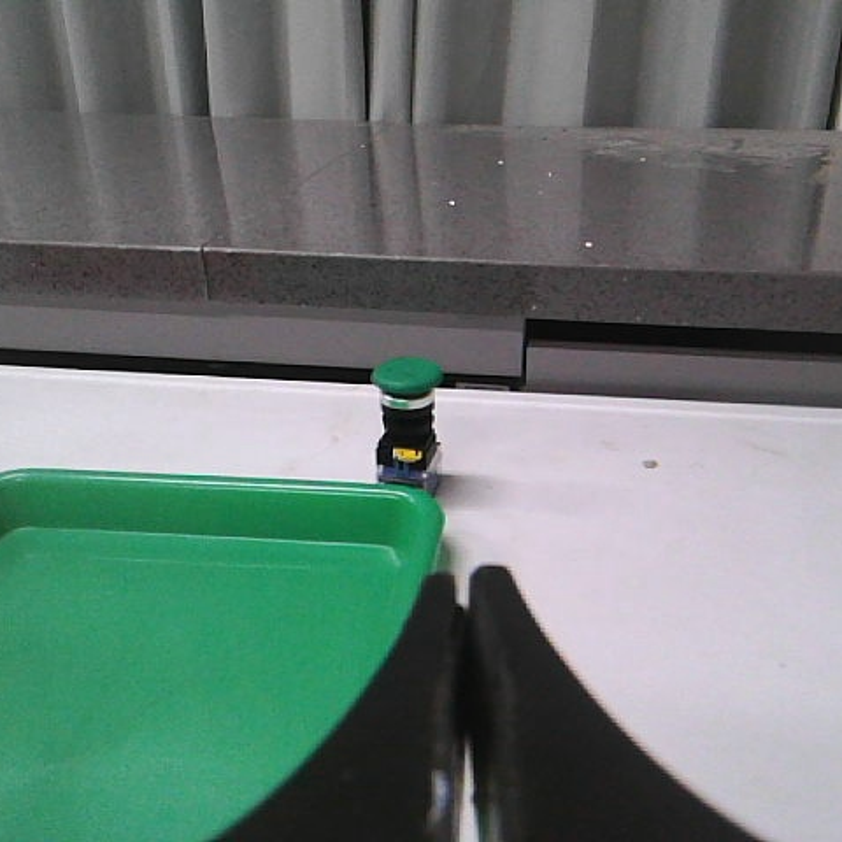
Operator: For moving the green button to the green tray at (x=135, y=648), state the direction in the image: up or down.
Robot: Down.
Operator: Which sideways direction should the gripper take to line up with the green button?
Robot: Left.
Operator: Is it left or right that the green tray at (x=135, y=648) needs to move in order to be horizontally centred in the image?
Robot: Right.
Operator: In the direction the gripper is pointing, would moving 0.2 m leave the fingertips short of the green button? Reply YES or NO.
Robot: YES.
